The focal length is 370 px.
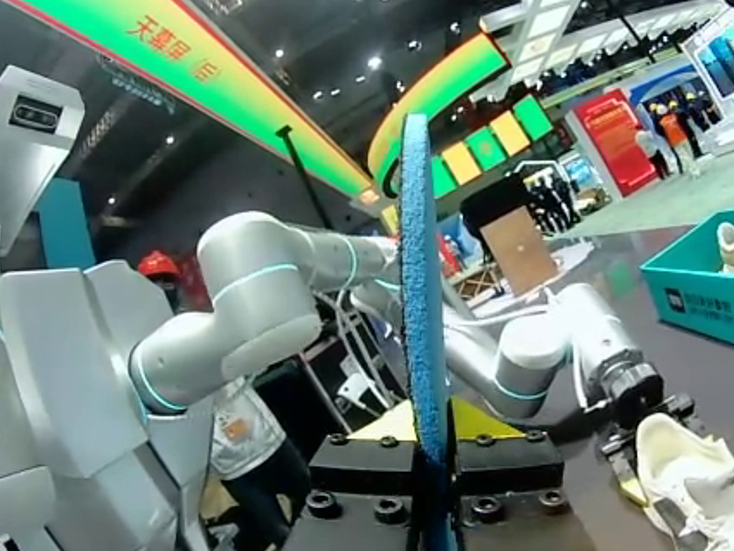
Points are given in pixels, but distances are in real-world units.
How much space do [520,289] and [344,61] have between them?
5079 millimetres

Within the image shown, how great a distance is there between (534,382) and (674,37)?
10.658 m

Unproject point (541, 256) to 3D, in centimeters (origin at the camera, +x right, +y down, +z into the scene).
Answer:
(241.1, -26.4, 467.6)

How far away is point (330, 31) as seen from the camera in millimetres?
5223

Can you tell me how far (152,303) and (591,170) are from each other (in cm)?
811.3

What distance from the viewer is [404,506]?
7.0 centimetres

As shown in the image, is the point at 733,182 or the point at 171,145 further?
the point at 171,145

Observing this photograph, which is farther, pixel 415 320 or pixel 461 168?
pixel 461 168

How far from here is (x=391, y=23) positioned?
540.5cm

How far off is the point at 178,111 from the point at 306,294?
6.501 meters

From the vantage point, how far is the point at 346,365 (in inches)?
96.76

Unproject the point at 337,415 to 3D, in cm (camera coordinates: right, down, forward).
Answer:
(-20.0, 83.5, 209.2)

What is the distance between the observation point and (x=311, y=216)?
752.0cm

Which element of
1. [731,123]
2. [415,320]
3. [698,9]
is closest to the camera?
[415,320]

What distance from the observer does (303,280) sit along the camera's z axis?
469 millimetres

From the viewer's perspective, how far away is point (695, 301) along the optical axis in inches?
18.04

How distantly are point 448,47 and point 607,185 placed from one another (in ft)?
14.354

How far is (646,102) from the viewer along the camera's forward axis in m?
5.376

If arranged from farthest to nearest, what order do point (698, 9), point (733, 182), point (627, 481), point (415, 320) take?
point (698, 9) → point (733, 182) → point (627, 481) → point (415, 320)

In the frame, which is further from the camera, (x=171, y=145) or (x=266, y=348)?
(x=171, y=145)

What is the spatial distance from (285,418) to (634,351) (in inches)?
87.48

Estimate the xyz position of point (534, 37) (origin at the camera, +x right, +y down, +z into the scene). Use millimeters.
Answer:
(3407, -5267, 6135)

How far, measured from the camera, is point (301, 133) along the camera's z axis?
22.513 ft
